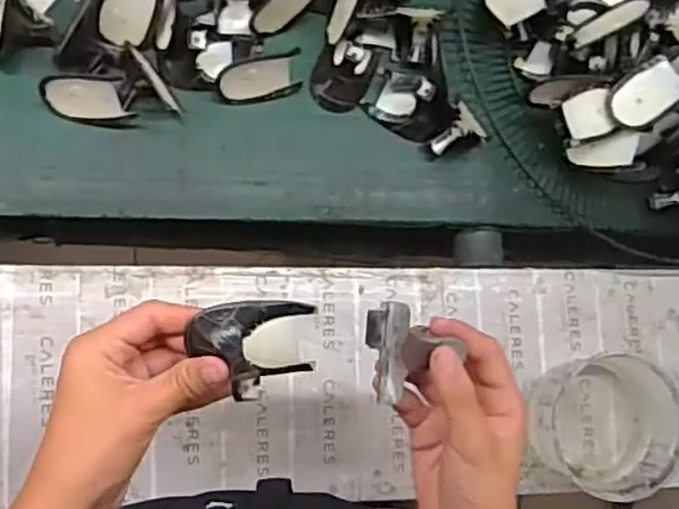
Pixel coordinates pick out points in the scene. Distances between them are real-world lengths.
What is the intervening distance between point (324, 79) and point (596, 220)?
0.280 m

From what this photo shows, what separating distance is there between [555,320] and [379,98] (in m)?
0.250

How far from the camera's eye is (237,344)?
37.7 centimetres

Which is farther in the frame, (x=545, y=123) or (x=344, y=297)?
(x=545, y=123)

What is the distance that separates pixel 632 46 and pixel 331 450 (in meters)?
0.433

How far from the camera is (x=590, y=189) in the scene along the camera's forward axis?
2.251 ft

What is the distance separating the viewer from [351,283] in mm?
604

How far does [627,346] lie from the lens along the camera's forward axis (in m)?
0.651

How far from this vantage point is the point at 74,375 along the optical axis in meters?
0.368

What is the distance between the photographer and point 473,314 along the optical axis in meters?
0.620

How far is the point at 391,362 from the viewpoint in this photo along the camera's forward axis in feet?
1.367

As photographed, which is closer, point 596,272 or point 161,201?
point 161,201

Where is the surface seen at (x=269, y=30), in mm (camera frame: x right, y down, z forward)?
(-62, -189, 622)

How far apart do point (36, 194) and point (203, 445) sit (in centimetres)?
24.7

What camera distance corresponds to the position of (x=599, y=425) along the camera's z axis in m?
0.619

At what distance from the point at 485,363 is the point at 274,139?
0.289m

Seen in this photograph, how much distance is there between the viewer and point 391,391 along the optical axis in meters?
0.418

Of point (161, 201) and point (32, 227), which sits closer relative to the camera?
point (161, 201)

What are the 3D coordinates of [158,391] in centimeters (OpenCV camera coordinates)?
(-9.8, 7.5, 37.1)

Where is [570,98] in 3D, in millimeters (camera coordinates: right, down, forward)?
(197, -133, 652)

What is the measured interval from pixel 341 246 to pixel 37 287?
1.100 feet
